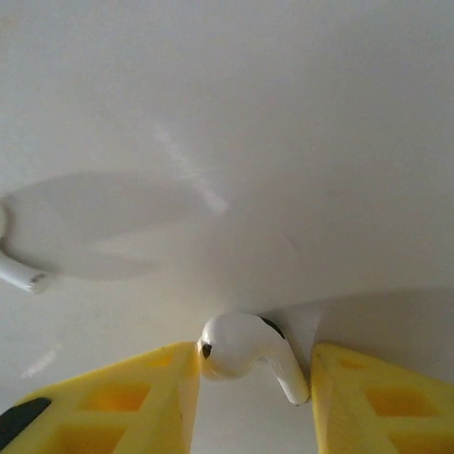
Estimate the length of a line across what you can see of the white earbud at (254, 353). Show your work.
Actual size ≈ 2.6 cm
Edge pixels: (201, 337), (300, 367)
Size in the image = √((300 - 201)² + (367 - 337)²) = 103 px
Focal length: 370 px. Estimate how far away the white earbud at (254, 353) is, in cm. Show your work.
Depth = focal length × actual size / size in the image = 370 × 2.6 / 103 = 9.3 cm
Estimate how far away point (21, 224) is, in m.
0.105
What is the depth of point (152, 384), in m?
0.069
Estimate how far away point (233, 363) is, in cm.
8.9
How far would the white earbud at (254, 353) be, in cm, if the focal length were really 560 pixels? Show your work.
Depth = focal length × actual size / size in the image = 560 × 2.6 / 103 = 14.1 cm
